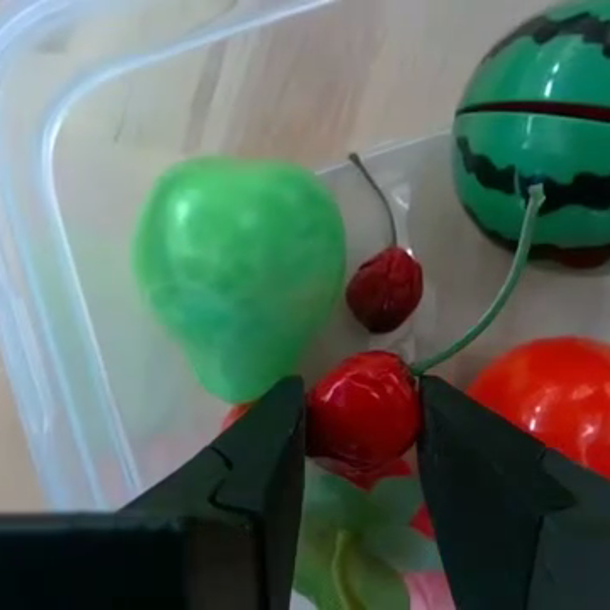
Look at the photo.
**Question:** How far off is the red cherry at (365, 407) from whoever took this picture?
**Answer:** Approx. 9.6cm.

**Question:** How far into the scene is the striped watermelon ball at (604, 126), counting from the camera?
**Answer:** Approx. 9.7cm.

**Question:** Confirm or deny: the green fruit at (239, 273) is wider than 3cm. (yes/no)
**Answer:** Yes.

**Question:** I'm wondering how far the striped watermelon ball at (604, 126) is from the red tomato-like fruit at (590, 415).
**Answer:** Approx. 5.5cm.

